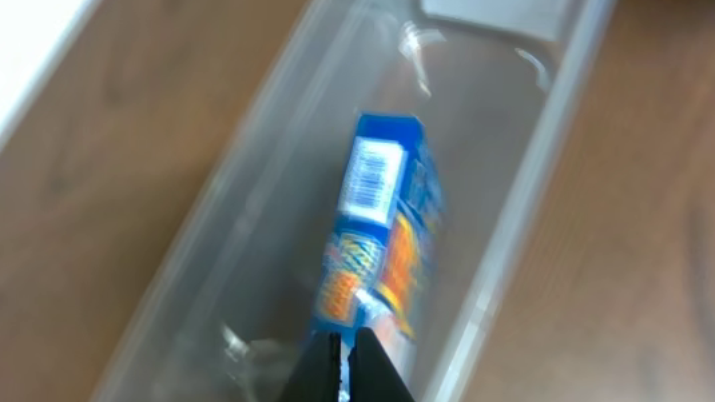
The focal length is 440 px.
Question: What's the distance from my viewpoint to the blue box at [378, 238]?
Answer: 16.5 cm.

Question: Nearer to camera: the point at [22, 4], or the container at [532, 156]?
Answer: The container at [532, 156].

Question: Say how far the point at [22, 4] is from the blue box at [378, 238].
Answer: 40.8 cm.

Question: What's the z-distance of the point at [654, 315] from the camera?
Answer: 23.2 cm.

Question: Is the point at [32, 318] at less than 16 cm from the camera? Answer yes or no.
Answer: No.

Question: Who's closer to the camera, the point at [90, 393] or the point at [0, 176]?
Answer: The point at [90, 393].

